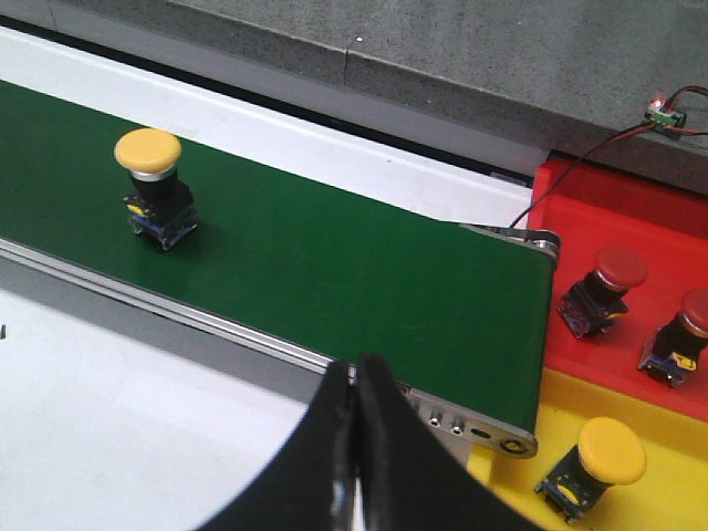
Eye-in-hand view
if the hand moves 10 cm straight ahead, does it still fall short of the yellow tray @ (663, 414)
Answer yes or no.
yes
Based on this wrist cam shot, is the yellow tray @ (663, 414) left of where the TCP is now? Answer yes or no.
no
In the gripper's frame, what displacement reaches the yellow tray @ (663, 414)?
right 21.2 cm, down 16.7 cm and forward 22.1 cm
